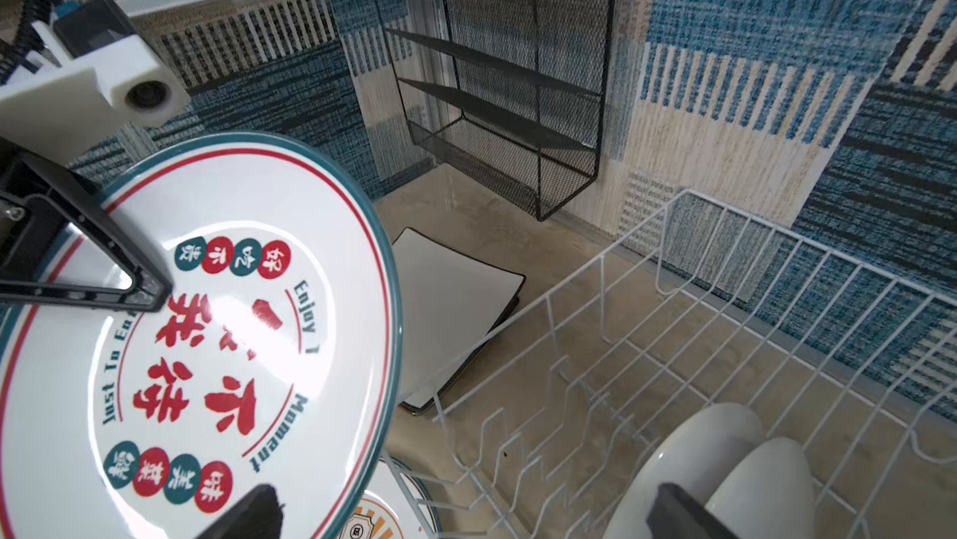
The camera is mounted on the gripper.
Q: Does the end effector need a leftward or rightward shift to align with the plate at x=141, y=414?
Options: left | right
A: left
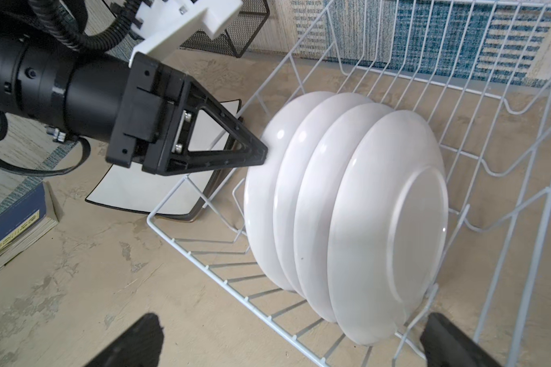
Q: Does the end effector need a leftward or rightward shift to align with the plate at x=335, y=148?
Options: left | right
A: right
